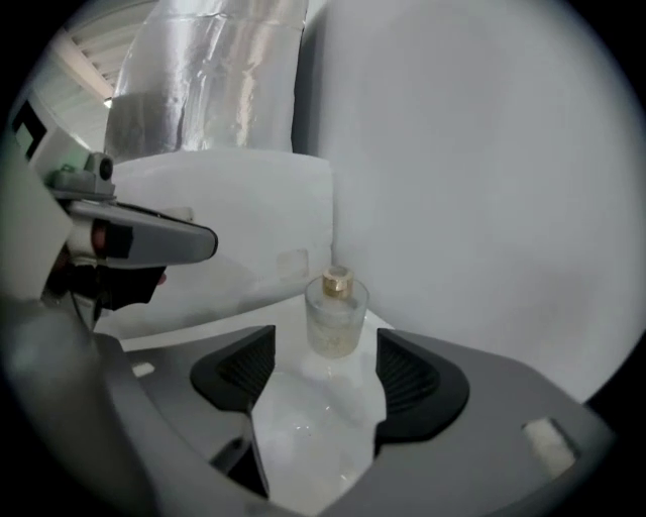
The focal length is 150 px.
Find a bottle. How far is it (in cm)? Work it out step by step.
Location: (335, 318)
Edges: (306, 312), (365, 312)
Size in pixels = 365 − 306 = 59 px
Real size ≈ 5.8 cm
Distance from the camera = focal length × real size / size in pixels = 150 × 5.8 / 59 = 14.7 cm
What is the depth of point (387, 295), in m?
0.21
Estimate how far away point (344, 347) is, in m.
0.15
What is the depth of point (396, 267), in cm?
19.4
